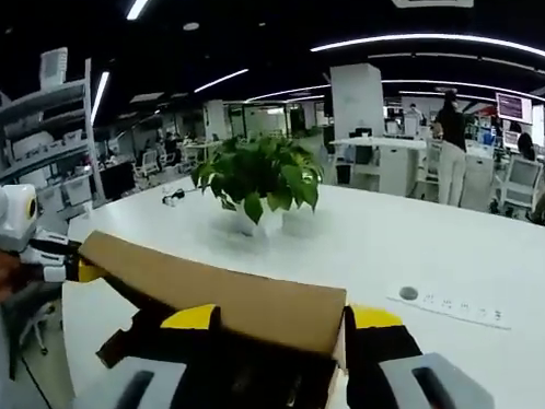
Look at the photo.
From where the picture was taken, the potted plant at (256, 180) is about 23.0 inches away.
The spot at pixel (196, 180) lies at roughly 24.9 inches from the camera.
The spot at pixel (196, 180) and the potted plant at (256, 180) sit about 7.2 inches from each other.
Seen from the camera, the spot at pixel (424, 322) lies at a depth of 11.9 inches.
Measured point to point, the spot at pixel (345, 215) and the spot at pixel (259, 283) are 27.4 inches apart.
In camera coordinates, the spot at pixel (212, 245) has a depth of 26.4 inches.
Judging by eye, the spot at pixel (259, 283) is 4.6 inches from the camera.
The distance separating the spot at pixel (363, 80) and the spot at pixel (212, 245) is roughly 208.7 inches.
